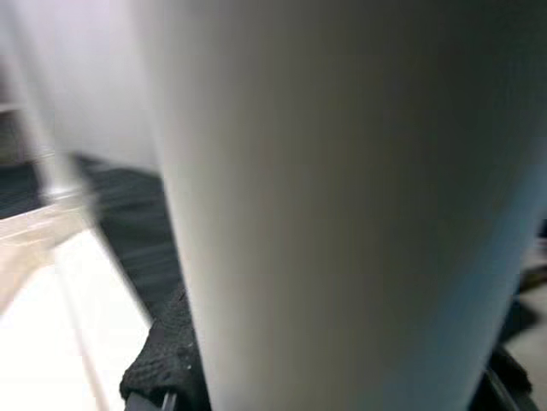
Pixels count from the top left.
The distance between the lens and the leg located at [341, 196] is 46 mm.
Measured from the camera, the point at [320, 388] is 64 mm away.
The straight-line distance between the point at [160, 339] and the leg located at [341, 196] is 51 mm.
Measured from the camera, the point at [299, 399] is 66 mm away.
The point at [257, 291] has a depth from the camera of 56 mm.
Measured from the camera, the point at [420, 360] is 60 mm away.
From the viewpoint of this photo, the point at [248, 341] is 63 mm away.
